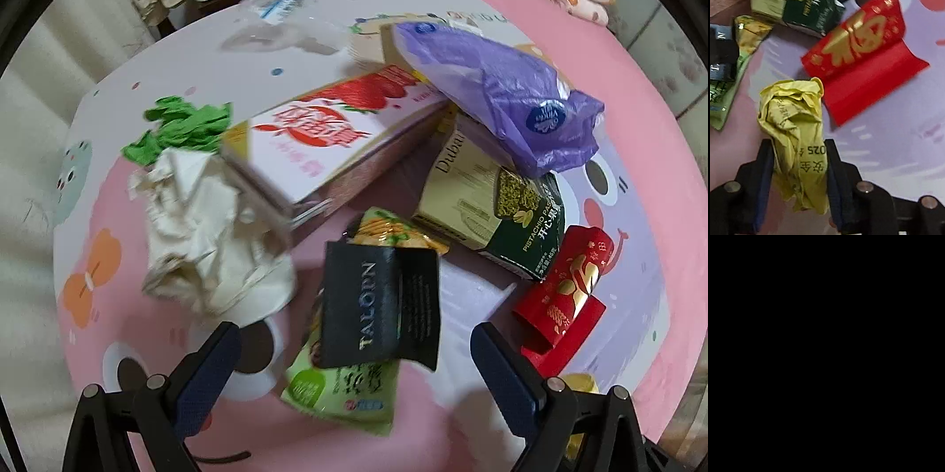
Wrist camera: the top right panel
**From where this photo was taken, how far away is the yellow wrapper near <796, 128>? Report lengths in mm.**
105

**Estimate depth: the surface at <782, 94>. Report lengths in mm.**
113

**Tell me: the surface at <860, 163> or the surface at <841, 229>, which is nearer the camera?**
surface at <841, 229>

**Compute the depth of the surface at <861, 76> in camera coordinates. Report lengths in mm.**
173

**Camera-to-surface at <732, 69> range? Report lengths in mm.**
189

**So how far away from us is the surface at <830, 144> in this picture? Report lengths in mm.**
115

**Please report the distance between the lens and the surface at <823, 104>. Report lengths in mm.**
185

